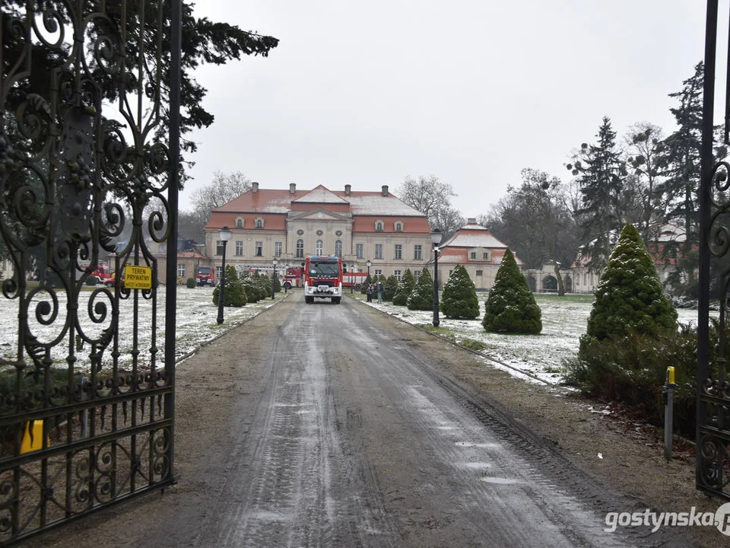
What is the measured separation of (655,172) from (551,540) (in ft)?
150

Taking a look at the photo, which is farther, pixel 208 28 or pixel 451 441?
pixel 208 28

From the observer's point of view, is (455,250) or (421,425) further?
(455,250)

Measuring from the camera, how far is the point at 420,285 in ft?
113

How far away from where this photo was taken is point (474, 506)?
438cm

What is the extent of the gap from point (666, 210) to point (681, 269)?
628 cm

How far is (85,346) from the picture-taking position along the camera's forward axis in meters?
13.4

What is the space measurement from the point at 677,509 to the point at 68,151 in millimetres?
4957

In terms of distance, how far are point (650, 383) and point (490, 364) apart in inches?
204

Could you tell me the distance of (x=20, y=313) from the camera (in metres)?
3.33

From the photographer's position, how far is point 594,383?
888cm

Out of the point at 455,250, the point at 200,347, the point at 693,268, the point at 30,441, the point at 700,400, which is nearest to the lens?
the point at 30,441

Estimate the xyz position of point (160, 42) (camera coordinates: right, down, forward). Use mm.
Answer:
(-1584, -1788, 4567)

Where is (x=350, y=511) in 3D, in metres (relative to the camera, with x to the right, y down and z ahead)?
(-0.10, 1.68, 4.24)

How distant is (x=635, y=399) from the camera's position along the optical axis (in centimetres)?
775

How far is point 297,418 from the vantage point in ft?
23.6

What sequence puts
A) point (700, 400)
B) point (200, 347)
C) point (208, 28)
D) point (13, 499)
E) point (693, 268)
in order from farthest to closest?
point (693, 268)
point (200, 347)
point (208, 28)
point (700, 400)
point (13, 499)

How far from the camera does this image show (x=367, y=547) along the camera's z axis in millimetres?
3623

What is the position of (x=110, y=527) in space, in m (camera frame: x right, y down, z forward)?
(-1.66, 1.66, 3.85)

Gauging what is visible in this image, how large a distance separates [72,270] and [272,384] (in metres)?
6.00

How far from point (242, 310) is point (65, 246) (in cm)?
2580

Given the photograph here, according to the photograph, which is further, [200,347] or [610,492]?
[200,347]

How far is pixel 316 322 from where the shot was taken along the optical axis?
76.9 feet
